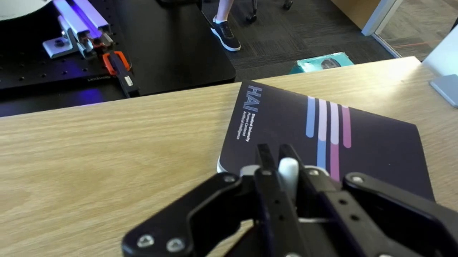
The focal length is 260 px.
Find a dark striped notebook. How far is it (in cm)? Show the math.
Position in the image: (347, 140)
Edge pixels: (229, 125), (423, 151)
Apparent size = √((423 − 229)² + (151 − 125)²) = 196 px
Physical size ≈ 21.5 cm
Distance from the camera = focal length × physical size ÷ apparent size = 260 × 21.5 ÷ 196 = 28.5 cm
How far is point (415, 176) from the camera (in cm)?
26.7
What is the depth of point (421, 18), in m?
2.371
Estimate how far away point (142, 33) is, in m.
0.448
